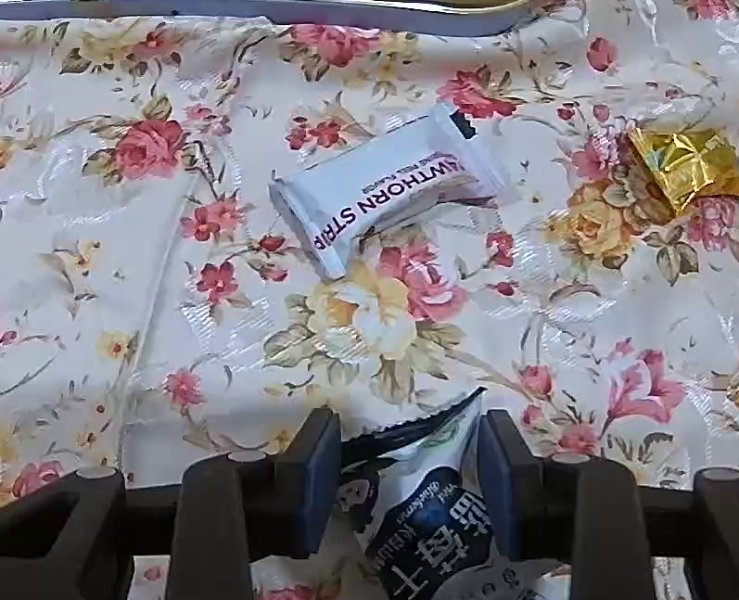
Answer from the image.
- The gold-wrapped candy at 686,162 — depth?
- 0.215 m
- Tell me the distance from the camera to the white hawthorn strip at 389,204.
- 0.195 m
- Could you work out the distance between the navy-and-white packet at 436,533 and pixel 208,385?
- 0.078 m
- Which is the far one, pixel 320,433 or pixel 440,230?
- pixel 440,230
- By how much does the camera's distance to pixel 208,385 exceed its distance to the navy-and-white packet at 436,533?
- 0.044 m
